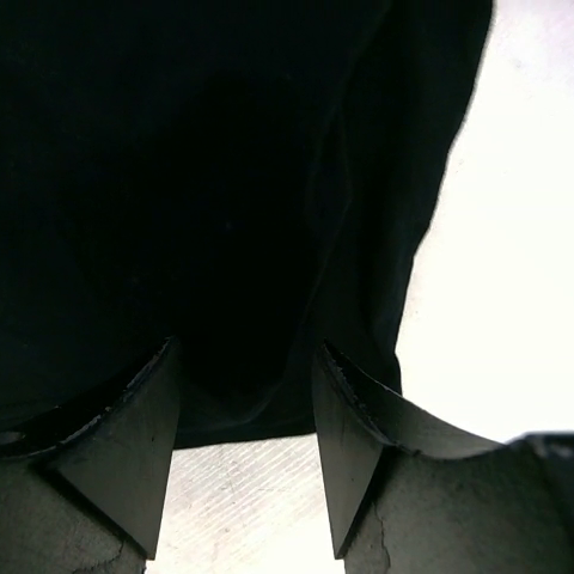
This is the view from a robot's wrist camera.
Input: how much left or right till im lined up with the black fabric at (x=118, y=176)
Tell me briefly.
Output: 0.040 m left, roughly.
Input: how far forward must the claw go to be level with the black fabric
Tell me briefly.
Output: Roughly 0.036 m.
